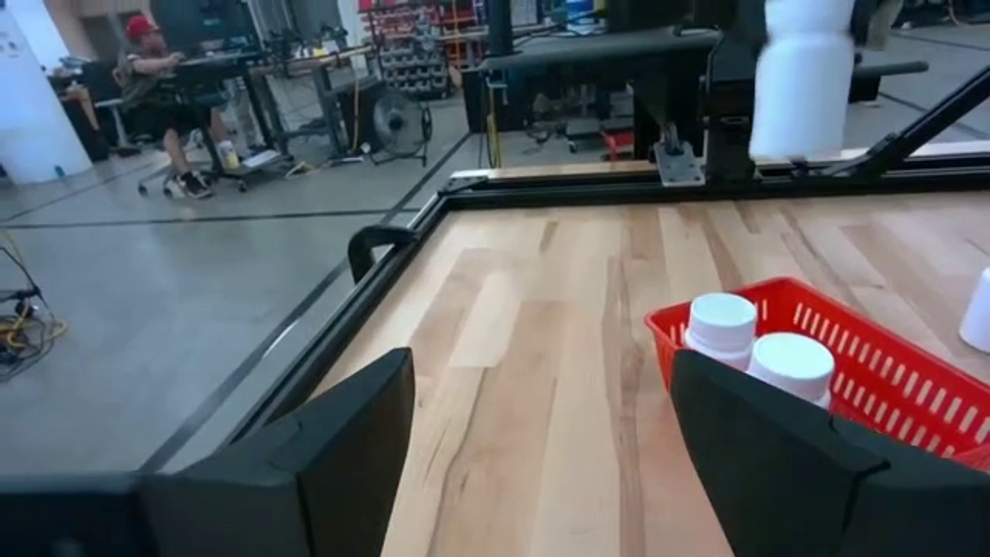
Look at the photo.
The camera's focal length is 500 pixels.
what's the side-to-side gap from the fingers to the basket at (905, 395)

right 209mm

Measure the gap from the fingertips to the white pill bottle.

197mm

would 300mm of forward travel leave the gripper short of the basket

no

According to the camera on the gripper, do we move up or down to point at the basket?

down

